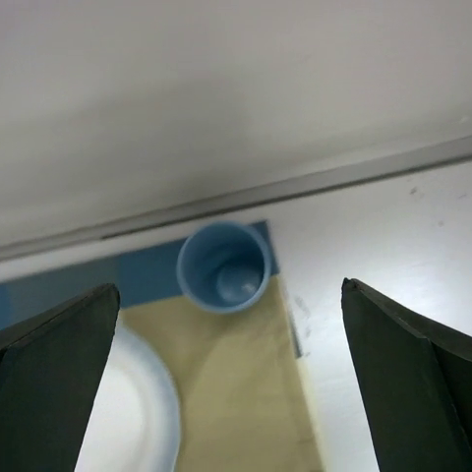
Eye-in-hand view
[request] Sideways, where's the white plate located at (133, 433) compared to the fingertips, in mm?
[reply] Maybe 104 millimeters to the left.
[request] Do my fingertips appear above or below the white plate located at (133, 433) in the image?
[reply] The fingertips appear above the white plate located at (133, 433) in the image.
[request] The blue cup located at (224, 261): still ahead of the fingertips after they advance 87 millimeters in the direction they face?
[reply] Yes.
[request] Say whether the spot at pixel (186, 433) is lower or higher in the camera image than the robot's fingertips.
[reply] In the camera image, the spot at pixel (186, 433) appears lower than the robot's fingertips.
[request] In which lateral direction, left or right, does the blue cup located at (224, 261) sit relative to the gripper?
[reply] For the blue cup located at (224, 261), it's left.
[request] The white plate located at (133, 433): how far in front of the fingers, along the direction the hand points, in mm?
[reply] The white plate located at (133, 433) is 18 millimeters ahead.
